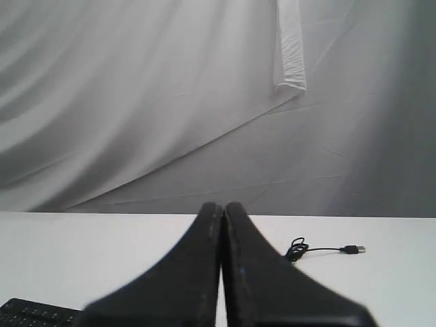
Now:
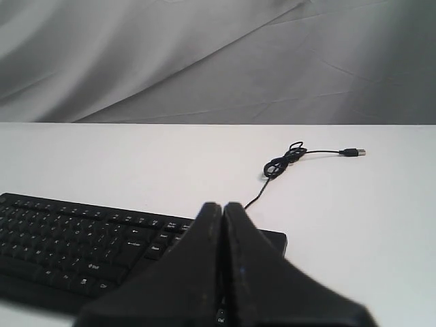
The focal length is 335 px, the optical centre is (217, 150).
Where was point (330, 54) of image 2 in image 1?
[324, 140]
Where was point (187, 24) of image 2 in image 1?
[190, 114]
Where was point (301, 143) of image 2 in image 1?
[303, 239]
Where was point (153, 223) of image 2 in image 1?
out of view
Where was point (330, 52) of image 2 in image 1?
[324, 138]
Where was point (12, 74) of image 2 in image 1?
[24, 160]
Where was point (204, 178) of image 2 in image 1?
hidden
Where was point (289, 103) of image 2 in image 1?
[289, 185]
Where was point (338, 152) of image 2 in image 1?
[339, 250]
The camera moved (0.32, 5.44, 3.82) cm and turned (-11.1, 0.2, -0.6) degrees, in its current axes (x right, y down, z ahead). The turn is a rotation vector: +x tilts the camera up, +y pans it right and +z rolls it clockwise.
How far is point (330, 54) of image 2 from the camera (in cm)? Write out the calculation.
Match in image 1: (324, 140)
Lens distortion: small
Corrected for the turn = (324, 140) rotated by (11.1, -0.2, 0.6) degrees = (326, 75)
Shift in y = 75 - 54 = 21 px
Pixels from centre = 75 - 150 = -75 px
Depth = (focal length * move down - pixels from centre * move ahead) / shift = (335 * 5.44 - (-75) * 3.82) / 21 = (1822.4 - (-286.5)) / 21 = 2108.9 / 21 = 100.4 cm
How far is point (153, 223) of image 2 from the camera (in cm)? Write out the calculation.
Match in image 1: out of view, so can't triangulate
Depth ~ 40.9 cm
